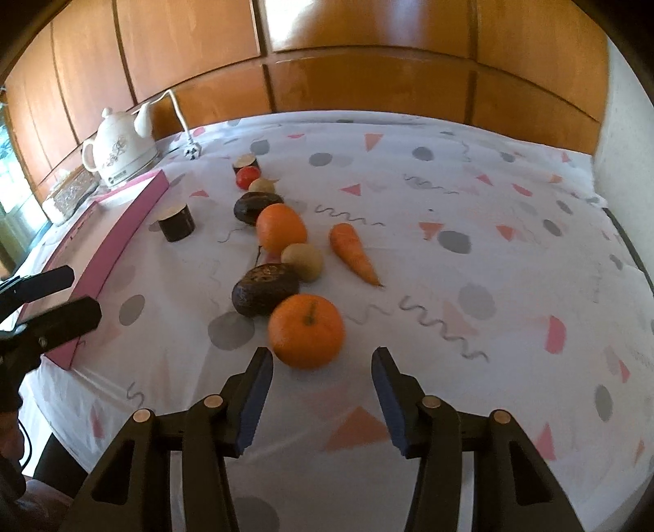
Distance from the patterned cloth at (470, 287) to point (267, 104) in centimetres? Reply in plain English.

About 49.6 cm.

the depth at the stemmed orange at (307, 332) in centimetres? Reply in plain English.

The depth is 11.0 cm.

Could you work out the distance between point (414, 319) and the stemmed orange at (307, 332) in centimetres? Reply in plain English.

My estimate is 7.4 cm.

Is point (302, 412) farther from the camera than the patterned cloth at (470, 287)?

No

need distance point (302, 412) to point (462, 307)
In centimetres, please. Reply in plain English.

It comes to 12.0 cm.

